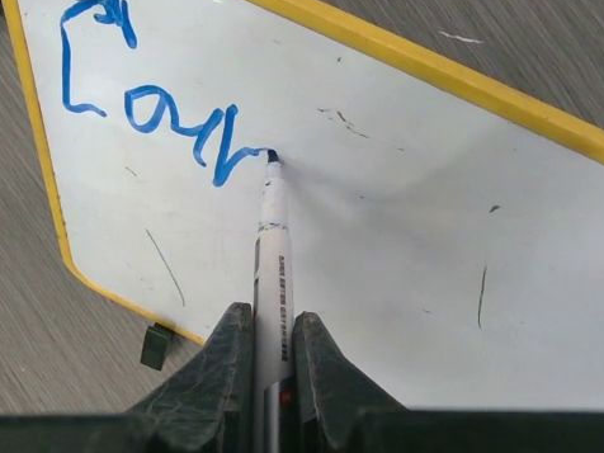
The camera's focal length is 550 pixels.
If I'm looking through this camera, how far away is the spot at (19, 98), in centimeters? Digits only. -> 33.2
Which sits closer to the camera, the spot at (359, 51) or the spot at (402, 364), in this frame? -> spot at (359, 51)
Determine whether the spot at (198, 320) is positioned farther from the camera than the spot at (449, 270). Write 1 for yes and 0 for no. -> 1
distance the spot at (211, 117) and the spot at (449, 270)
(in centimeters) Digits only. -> 9.2
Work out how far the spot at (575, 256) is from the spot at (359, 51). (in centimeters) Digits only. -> 8.4
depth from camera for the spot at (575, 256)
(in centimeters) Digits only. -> 15.7
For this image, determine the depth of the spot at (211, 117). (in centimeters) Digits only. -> 17.4
